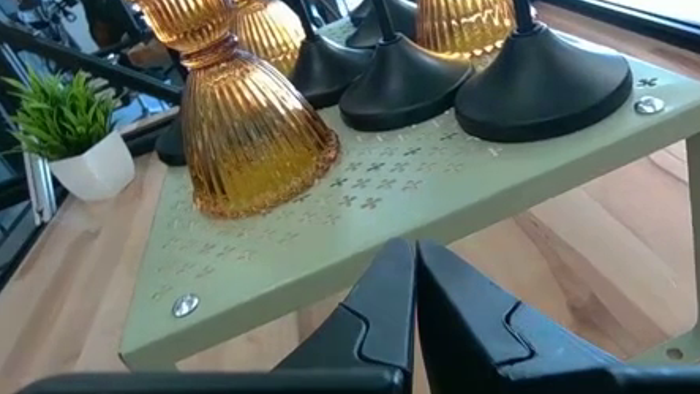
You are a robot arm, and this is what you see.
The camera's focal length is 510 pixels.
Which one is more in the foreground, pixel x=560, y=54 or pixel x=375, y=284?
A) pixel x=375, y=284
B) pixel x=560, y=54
A
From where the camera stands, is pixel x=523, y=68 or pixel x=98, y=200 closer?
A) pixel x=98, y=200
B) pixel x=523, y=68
B
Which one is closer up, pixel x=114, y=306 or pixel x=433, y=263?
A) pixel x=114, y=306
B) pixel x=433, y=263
B
